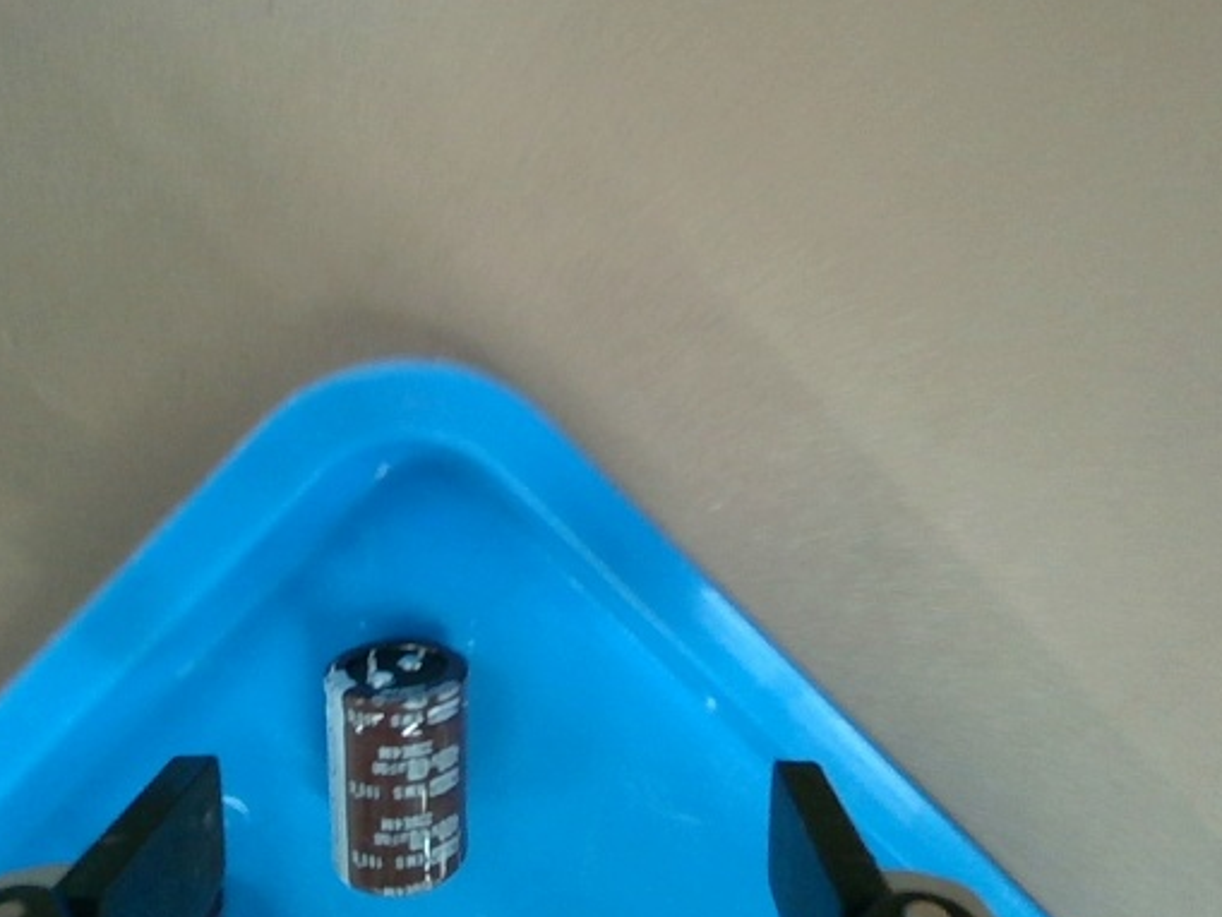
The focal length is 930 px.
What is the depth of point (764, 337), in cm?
19.8
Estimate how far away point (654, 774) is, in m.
0.216
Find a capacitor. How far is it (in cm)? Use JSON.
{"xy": [394, 694], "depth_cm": 17.8}
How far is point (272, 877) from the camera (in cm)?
21.9
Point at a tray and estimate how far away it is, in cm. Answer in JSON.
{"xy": [406, 498], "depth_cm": 19.8}
